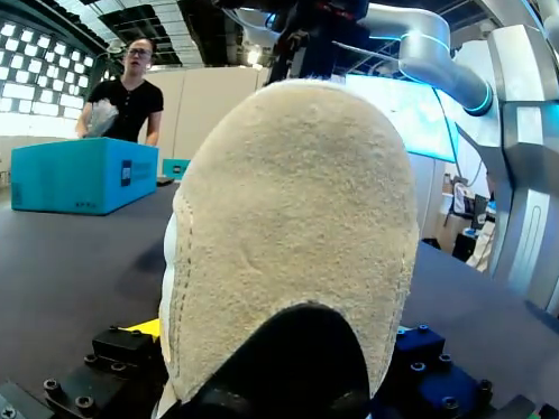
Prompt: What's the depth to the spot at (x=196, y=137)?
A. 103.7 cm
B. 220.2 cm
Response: B.

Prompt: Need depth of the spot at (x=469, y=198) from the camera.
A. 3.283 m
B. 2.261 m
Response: B.

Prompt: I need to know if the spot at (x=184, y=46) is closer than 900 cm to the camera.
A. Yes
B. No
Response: A.

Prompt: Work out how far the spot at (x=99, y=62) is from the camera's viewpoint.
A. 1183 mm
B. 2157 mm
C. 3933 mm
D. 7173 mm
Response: C.

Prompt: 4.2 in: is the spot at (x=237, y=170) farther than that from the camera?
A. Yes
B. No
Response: B.

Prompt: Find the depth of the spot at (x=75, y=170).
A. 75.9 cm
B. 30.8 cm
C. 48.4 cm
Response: B.

